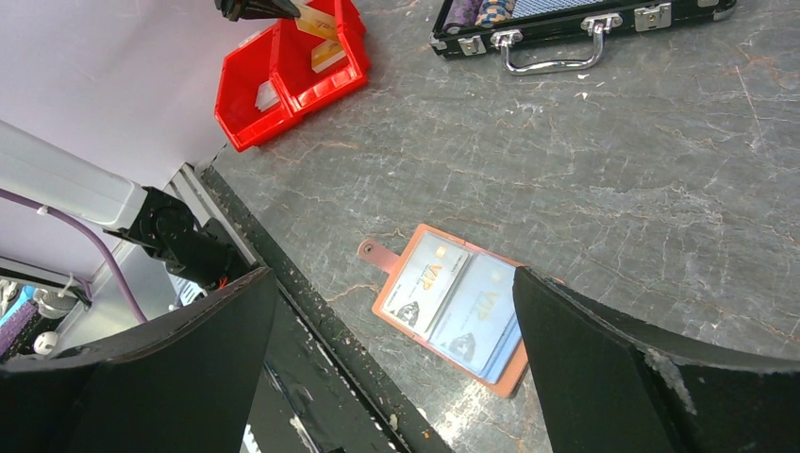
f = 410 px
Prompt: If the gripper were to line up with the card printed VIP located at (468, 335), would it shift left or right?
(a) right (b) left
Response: a

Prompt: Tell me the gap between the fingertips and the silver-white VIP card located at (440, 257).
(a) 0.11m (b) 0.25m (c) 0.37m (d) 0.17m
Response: b

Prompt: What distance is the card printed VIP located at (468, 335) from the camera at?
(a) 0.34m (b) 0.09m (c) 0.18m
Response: a

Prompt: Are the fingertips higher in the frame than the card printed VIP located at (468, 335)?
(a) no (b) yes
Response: b

